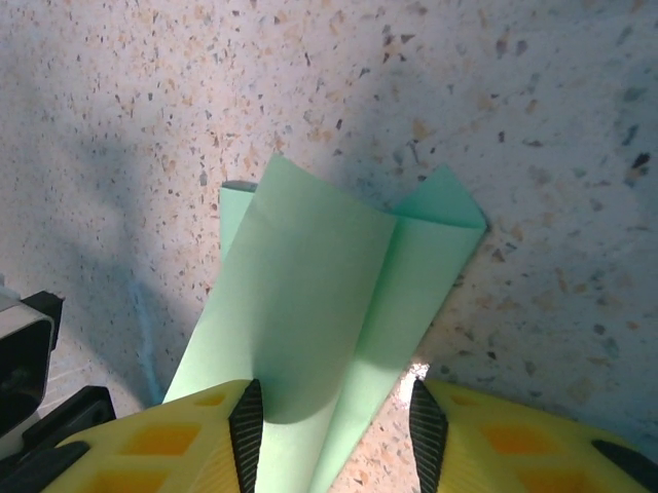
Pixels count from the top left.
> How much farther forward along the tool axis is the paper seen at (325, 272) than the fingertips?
Around 0.8 centimetres forward.
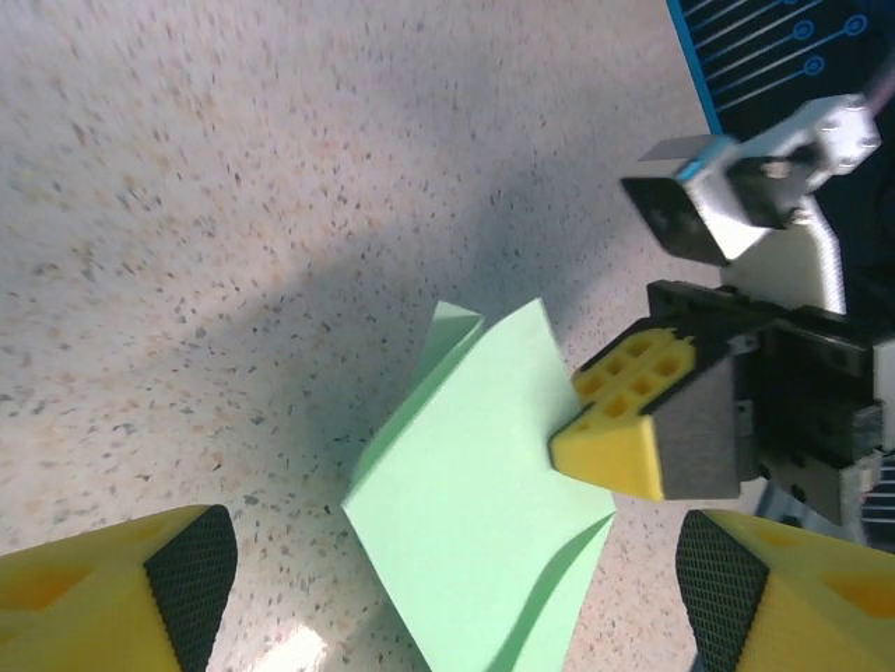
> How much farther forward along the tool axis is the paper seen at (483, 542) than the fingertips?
Around 6.0 centimetres forward.
